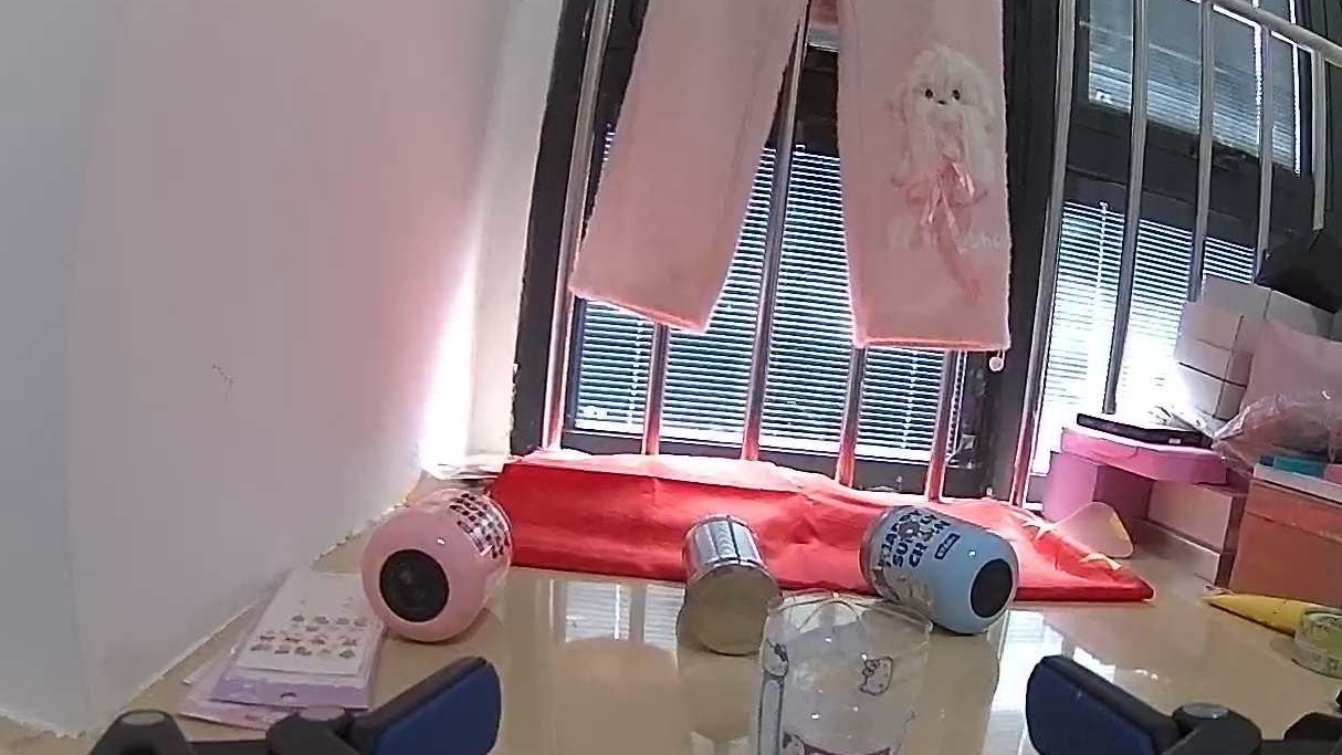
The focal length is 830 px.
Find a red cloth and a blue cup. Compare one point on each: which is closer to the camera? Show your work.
Red cloth: pixel (582, 512), depth ≈ 78.6 cm
Blue cup: pixel (944, 567), depth ≈ 59.9 cm
Comparison: 59.9 < 78.6
Closer: blue cup
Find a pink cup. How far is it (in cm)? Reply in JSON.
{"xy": [440, 557], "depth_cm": 46.4}
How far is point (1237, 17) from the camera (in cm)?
107.5
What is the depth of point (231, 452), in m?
0.446
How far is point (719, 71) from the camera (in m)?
0.940
